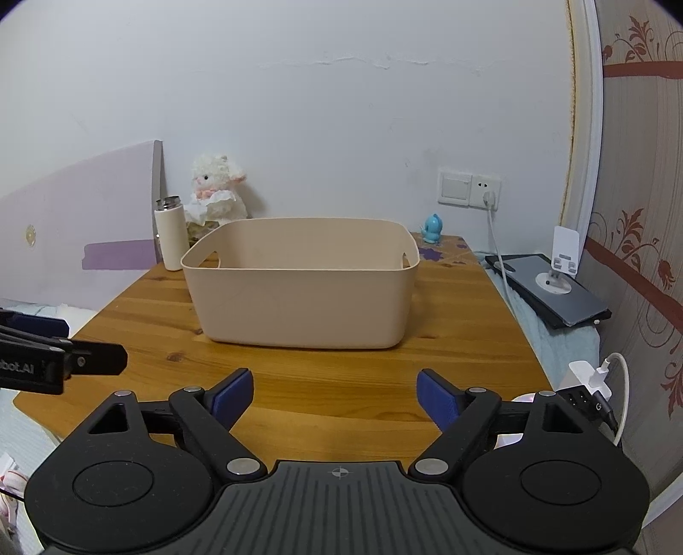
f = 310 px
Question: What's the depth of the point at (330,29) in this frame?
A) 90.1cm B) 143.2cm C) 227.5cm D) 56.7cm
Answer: D

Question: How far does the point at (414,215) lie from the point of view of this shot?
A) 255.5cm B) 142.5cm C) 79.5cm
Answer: C

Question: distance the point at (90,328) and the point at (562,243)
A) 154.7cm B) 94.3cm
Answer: B

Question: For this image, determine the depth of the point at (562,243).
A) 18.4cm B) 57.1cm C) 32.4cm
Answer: B

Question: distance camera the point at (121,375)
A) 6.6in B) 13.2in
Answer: B

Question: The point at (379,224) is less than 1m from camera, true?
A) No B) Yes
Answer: B

